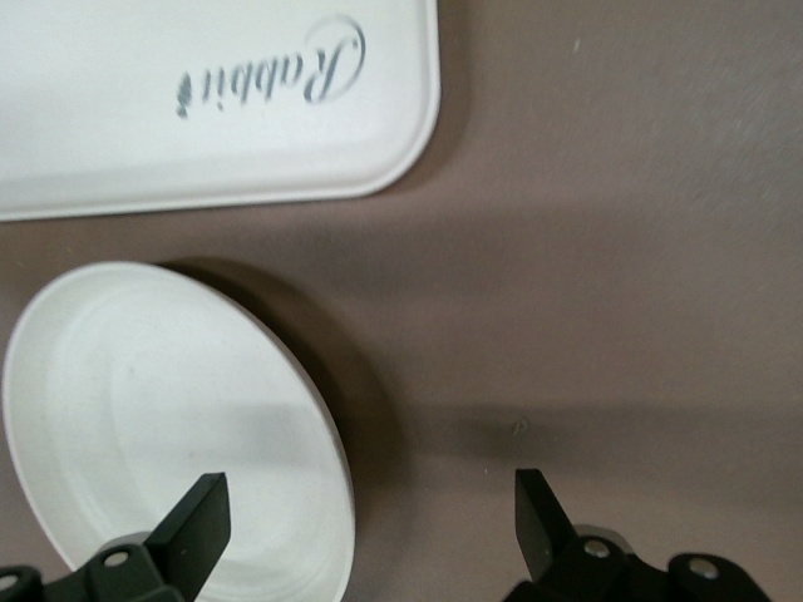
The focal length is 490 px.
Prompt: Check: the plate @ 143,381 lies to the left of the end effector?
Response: yes

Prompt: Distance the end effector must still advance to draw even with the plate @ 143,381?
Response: I'd say 0.080 meters.

